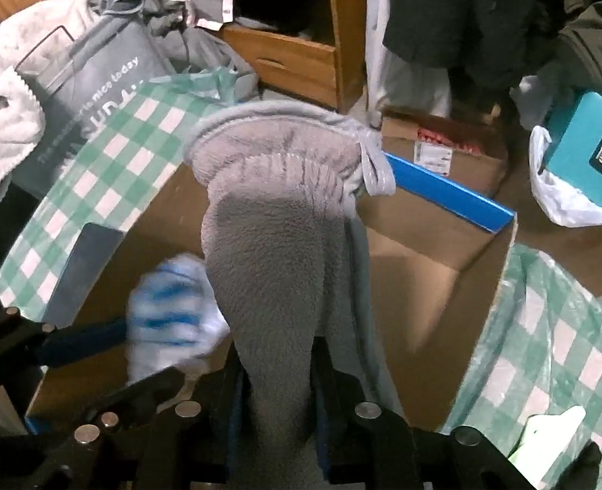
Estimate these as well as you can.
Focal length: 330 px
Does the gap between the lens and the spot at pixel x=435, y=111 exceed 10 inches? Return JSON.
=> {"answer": true}
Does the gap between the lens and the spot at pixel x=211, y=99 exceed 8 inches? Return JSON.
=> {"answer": true}
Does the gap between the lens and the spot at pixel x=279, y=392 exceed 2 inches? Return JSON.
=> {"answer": true}
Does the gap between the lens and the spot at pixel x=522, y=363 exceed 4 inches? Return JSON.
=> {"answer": true}
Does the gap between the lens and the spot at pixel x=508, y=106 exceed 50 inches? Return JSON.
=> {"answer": false}
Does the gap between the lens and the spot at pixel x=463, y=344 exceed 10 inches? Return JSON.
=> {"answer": false}
